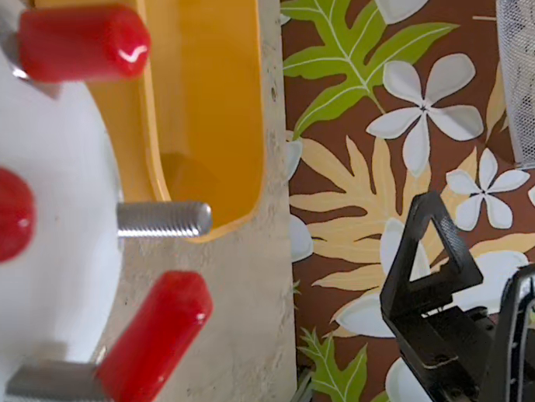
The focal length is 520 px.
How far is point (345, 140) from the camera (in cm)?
73.0
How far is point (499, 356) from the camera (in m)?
0.234
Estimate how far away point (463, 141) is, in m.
0.679
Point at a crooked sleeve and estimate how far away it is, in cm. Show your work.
Position in the image: (154, 340)
Edge pixels: (131, 321), (183, 356)
Size in the image = √((183 - 131)² + (356 - 321)²) = 63 px
Real size ≈ 1.1 cm
Distance = focal length × real size / size in the image = 520 × 1.1 / 63 = 9.1 cm
